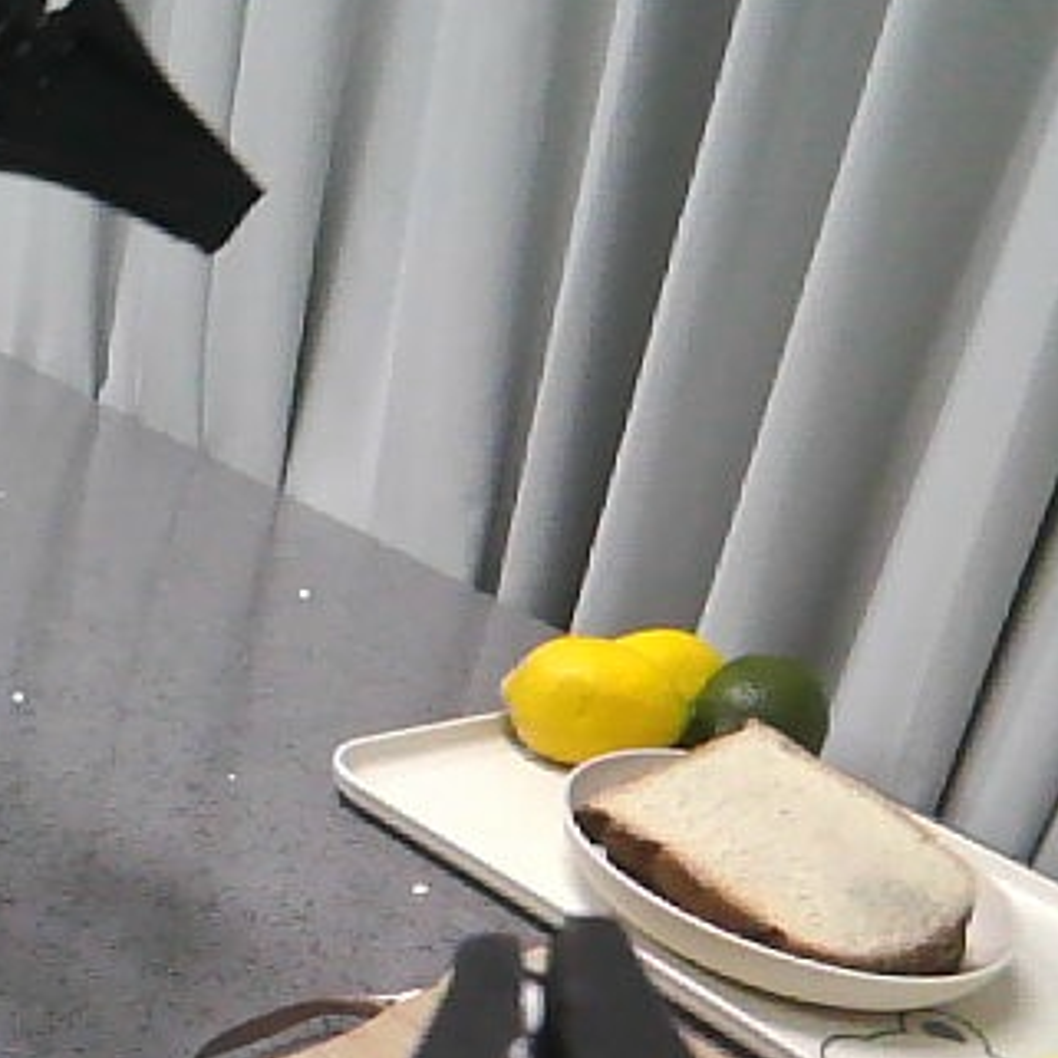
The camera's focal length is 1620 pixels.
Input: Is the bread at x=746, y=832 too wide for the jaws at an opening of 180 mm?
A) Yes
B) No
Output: B
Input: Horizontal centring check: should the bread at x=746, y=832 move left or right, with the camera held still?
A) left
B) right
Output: A
